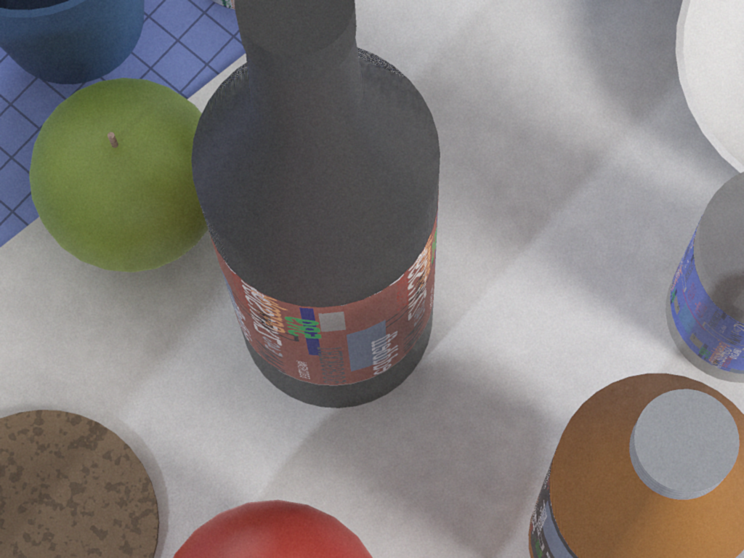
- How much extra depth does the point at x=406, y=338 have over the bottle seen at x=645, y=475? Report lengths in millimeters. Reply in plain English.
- Around 143 millimetres deeper.
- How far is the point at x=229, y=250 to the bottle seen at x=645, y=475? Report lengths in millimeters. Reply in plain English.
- It comes to 144 millimetres.
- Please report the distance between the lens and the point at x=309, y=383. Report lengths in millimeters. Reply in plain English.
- Close to 726 millimetres.
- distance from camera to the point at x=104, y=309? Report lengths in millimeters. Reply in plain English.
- Depth: 776 millimetres.
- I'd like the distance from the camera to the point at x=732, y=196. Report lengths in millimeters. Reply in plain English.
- About 677 millimetres from the camera.
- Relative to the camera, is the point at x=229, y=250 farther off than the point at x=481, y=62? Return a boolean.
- False
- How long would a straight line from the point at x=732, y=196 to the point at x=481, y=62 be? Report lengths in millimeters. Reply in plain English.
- I get 161 millimetres.
